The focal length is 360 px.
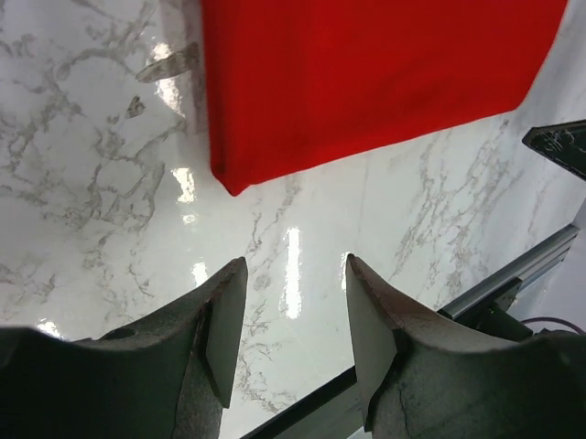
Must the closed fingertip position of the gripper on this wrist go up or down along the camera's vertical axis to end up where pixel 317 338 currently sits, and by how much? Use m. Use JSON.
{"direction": "down", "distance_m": 0.079}

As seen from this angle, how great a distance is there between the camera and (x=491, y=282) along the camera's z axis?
49.8cm

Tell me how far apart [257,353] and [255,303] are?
0.170ft

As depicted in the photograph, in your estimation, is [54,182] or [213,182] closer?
[54,182]

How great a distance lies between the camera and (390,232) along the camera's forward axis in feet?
0.930

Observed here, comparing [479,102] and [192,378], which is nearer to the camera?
[192,378]

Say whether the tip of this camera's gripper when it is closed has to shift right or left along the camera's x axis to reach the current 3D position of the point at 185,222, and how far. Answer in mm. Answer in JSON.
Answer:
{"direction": "left", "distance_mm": 53}

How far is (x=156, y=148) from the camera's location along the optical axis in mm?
148

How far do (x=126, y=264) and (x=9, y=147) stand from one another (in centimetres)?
6.7

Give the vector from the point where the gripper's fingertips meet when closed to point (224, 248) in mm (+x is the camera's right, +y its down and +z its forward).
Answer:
(-38, -4, 45)

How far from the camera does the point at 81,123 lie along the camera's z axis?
0.128m

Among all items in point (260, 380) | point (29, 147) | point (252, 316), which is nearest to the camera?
point (29, 147)

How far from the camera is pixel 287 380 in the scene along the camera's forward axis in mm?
303

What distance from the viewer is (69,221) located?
142 millimetres

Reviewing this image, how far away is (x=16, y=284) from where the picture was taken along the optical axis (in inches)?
5.58

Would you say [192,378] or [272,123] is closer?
[192,378]

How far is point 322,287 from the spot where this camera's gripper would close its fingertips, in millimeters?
123

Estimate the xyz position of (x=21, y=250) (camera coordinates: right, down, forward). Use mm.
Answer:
(-107, 11, 137)

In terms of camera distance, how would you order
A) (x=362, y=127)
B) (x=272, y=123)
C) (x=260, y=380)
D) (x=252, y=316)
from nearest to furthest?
(x=272, y=123) < (x=362, y=127) < (x=252, y=316) < (x=260, y=380)

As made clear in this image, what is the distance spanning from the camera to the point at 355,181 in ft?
0.755

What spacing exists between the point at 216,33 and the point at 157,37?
0.074 ft

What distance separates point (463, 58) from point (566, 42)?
16.4 cm

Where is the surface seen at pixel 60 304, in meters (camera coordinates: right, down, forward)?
(-0.105, 0.037, 0.156)

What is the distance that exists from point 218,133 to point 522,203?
1.325 ft

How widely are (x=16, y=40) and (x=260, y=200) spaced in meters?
0.116

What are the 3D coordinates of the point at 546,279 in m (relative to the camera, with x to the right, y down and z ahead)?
(0.478, 0.113, 0.685)

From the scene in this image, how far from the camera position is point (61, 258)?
0.147 metres
